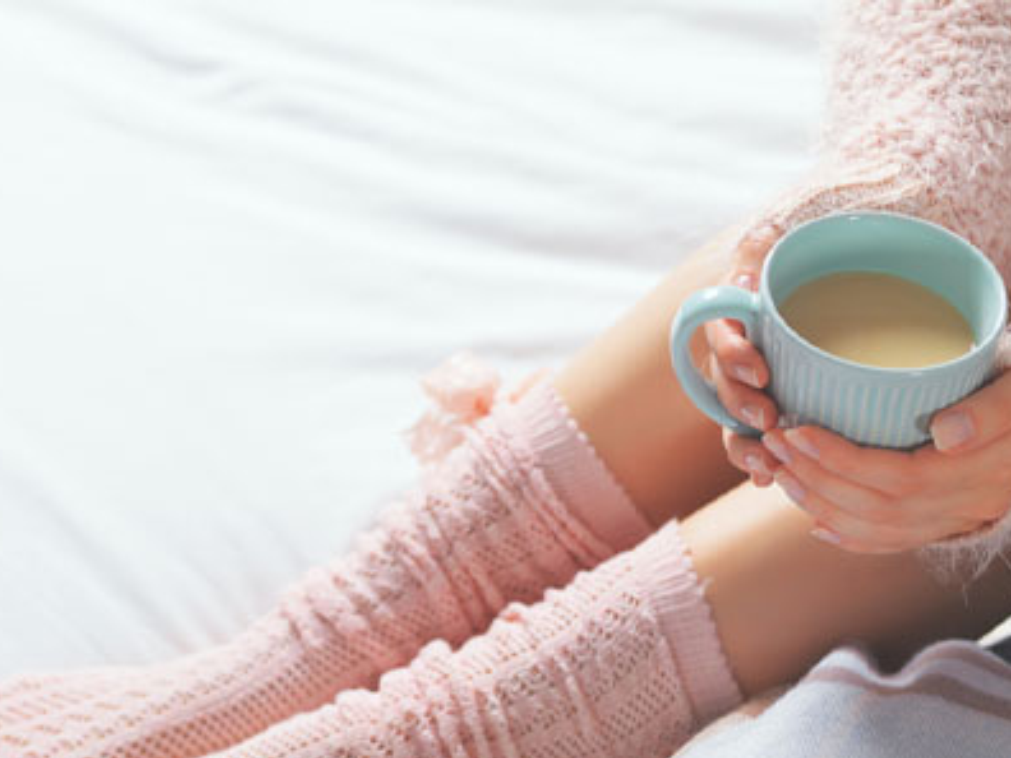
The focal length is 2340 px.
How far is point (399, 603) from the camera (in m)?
1.113
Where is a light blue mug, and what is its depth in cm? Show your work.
Location: (831, 373)
Opposite edges: (672, 358), (1007, 302)
Span in the image = √((1007 − 672)² + (358 − 302)²) = 340 px
Actual span ≈ 12.8 cm
Depth = focal length × actual span ÷ span in the image = 2340 × 12.8 ÷ 340 = 88.1 cm
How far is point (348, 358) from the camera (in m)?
1.278
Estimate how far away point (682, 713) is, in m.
1.060
